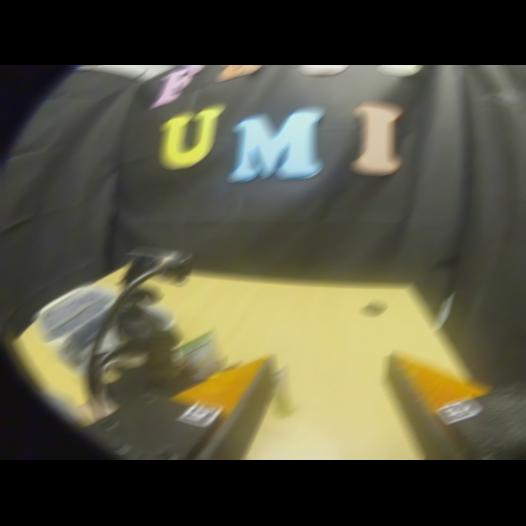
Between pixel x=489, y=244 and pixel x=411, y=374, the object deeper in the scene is pixel x=489, y=244.
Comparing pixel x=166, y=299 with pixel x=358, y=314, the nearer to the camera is pixel x=358, y=314.
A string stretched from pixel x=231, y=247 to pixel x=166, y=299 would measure 37.4 cm.
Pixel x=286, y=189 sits 78.6 cm from the camera.
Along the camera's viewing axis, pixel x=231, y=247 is 92.3 cm out.
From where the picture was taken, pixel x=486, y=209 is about 41.3 cm away.
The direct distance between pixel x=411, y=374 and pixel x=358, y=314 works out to 44.9 cm.
